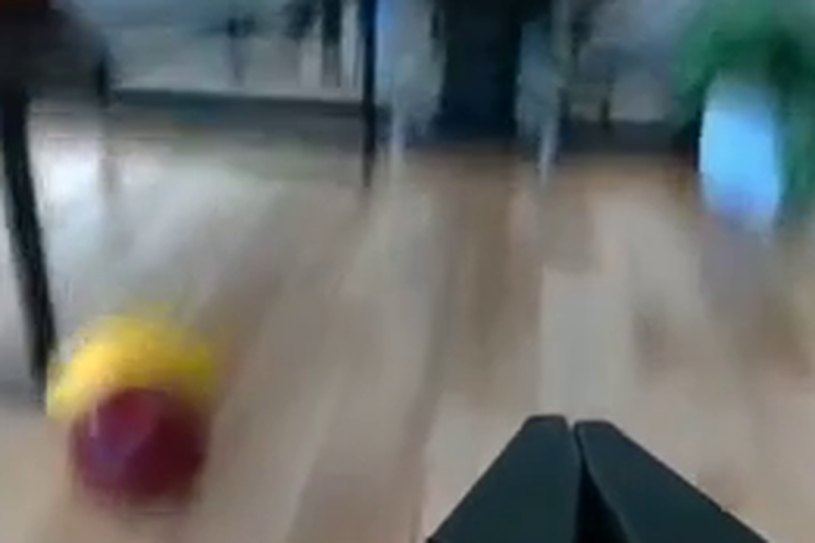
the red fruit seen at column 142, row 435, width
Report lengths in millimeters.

About 44 mm

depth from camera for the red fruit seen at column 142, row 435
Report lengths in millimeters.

About 338 mm

